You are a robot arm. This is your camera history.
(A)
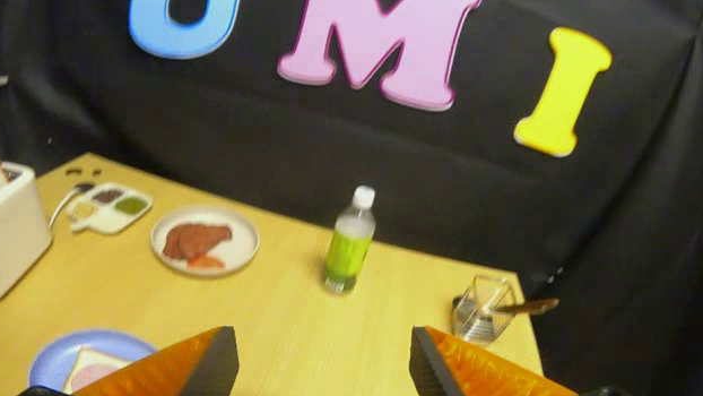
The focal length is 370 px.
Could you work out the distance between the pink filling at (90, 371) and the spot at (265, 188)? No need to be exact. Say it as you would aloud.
Six hundred seven millimetres
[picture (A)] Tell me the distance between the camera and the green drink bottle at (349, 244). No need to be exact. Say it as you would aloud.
Five hundred fifty millimetres
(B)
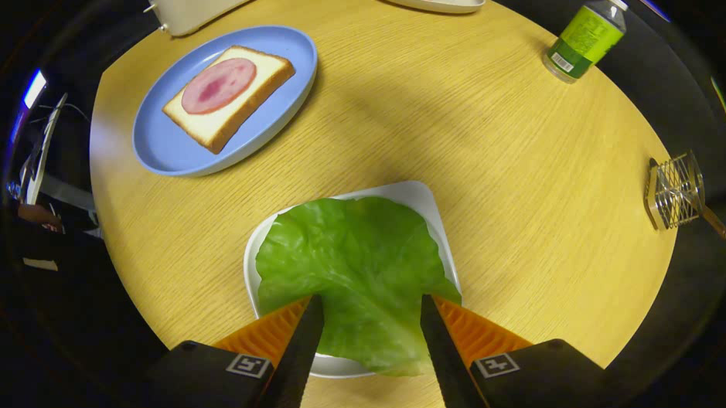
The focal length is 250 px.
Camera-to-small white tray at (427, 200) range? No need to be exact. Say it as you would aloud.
One hundred sixty-nine millimetres
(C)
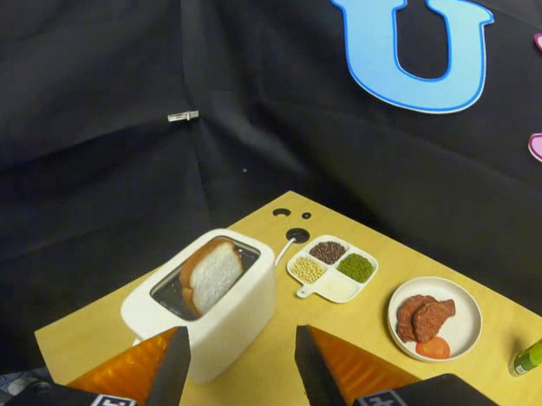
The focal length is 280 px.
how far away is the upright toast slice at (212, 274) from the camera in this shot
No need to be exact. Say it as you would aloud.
Three hundred twenty-two millimetres
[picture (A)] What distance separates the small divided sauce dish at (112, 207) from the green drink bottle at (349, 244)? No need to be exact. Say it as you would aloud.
Five hundred twenty-five millimetres
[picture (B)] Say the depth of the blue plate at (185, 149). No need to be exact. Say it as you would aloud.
One hundred eighty-one millimetres
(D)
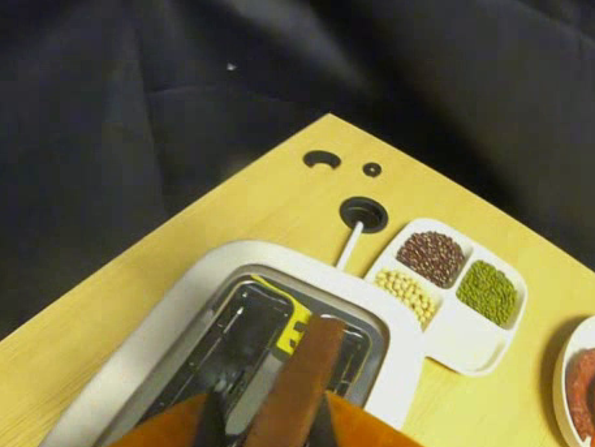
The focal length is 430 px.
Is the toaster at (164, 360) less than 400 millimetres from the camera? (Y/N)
Y
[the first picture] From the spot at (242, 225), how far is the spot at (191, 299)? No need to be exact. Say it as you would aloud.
Two hundred thirty millimetres
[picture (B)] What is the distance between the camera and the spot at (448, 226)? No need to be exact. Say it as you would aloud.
One hundred seventy-one millimetres
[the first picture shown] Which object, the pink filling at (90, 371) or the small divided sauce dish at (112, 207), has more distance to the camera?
The small divided sauce dish
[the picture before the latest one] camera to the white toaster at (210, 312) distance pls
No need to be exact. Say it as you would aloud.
Two hundred ninety-four millimetres
